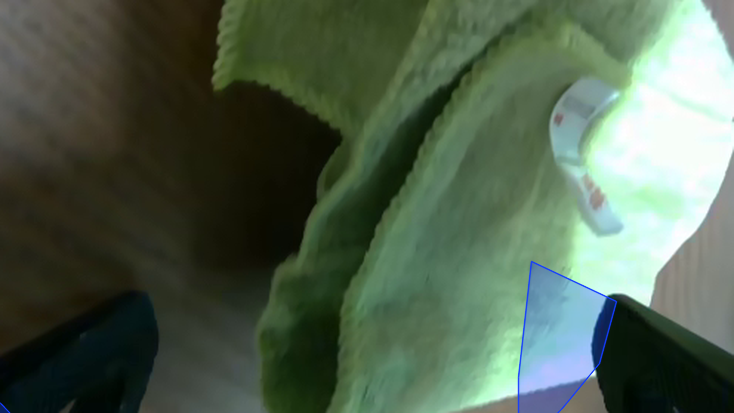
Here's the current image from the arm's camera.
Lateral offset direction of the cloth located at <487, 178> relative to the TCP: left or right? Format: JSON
{"answer": "right"}
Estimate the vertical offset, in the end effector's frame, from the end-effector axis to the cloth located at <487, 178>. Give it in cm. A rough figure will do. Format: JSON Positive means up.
{"up_cm": 2}
